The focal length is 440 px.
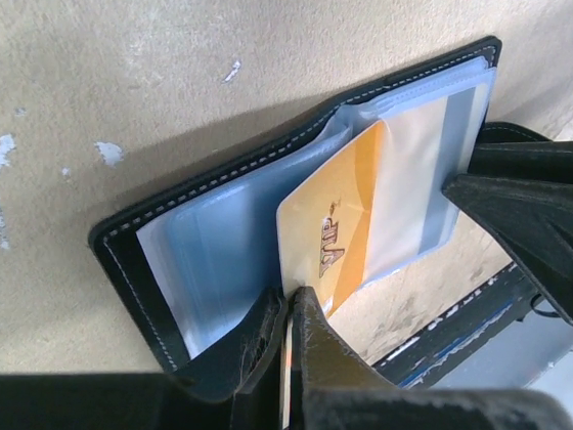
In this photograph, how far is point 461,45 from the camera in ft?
0.51

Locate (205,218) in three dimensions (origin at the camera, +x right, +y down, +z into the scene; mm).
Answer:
(-23, 1, 128)

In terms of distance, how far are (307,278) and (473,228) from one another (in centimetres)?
15.0

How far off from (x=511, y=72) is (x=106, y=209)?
0.17 meters

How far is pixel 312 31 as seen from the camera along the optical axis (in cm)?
12.0

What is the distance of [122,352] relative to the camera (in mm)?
155

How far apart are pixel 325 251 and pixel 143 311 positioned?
62 mm

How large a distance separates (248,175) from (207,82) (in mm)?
29

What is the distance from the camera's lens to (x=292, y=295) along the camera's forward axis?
0.14 meters

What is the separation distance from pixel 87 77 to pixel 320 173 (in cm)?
6.6

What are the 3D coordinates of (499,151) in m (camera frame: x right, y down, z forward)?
(0.086, -0.026, 0.173)

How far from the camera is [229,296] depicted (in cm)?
15.1

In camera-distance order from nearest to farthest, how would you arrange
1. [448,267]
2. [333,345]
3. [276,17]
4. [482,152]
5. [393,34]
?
[333,345]
[276,17]
[393,34]
[482,152]
[448,267]

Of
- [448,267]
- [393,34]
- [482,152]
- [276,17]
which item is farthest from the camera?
[448,267]

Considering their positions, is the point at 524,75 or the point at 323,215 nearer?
the point at 323,215

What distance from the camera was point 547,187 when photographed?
0.15 meters

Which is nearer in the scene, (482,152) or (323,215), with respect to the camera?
(323,215)

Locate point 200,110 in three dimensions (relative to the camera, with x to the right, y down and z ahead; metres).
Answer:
(-0.022, -0.027, 0.116)

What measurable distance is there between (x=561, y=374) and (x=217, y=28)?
2882 millimetres

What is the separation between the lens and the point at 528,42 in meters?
0.18

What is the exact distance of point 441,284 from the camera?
0.917ft

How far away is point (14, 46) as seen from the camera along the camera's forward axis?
0.288ft

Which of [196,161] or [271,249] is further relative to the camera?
[271,249]
